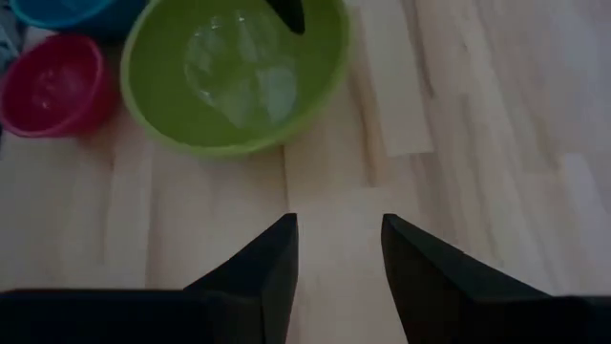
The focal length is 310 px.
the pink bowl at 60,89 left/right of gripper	left
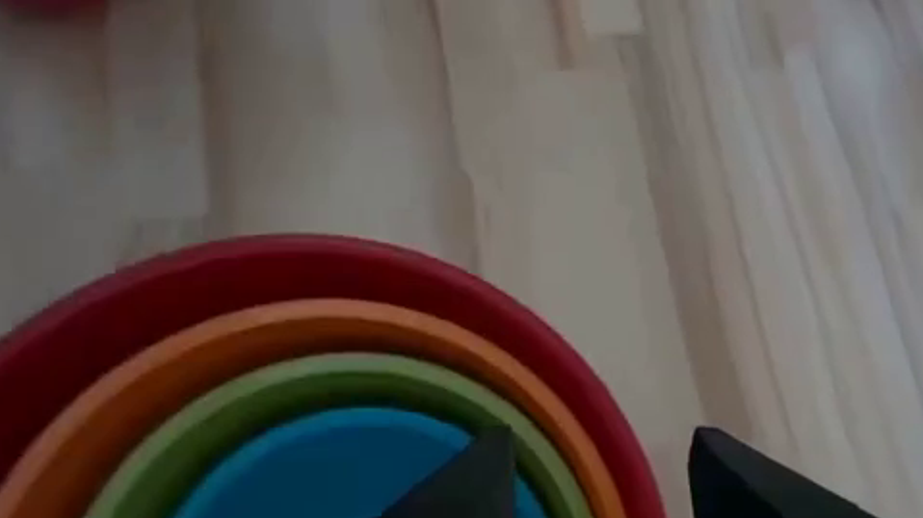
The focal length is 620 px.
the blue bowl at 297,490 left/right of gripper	left
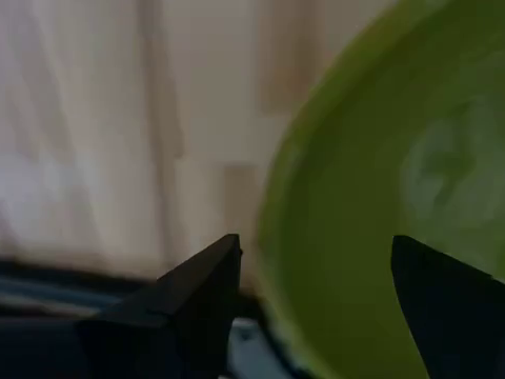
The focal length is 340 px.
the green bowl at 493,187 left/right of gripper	right
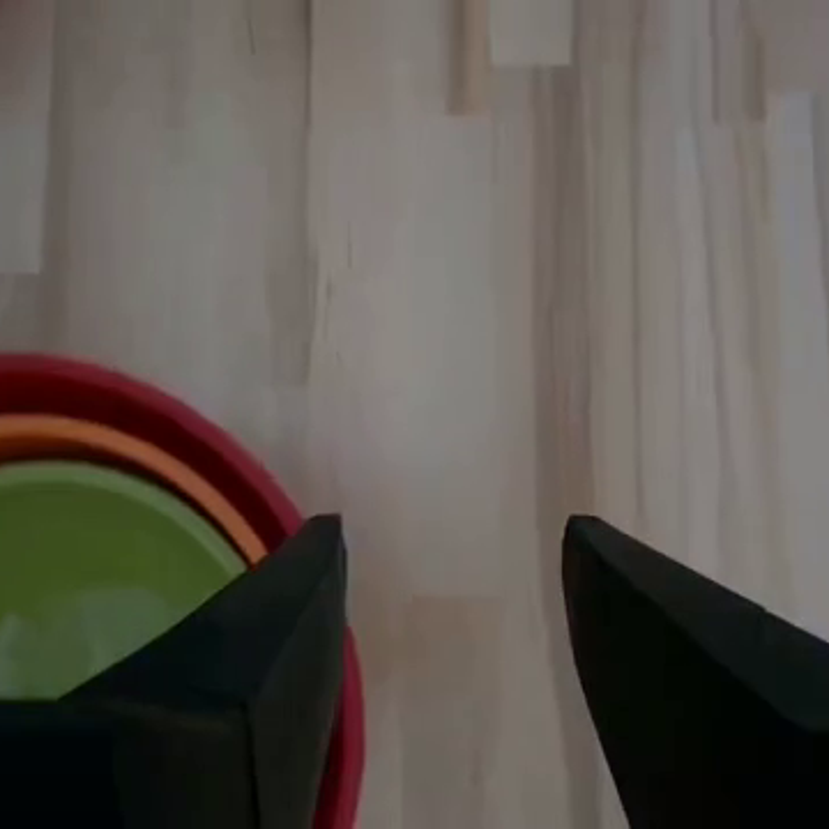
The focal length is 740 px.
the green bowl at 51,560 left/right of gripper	left
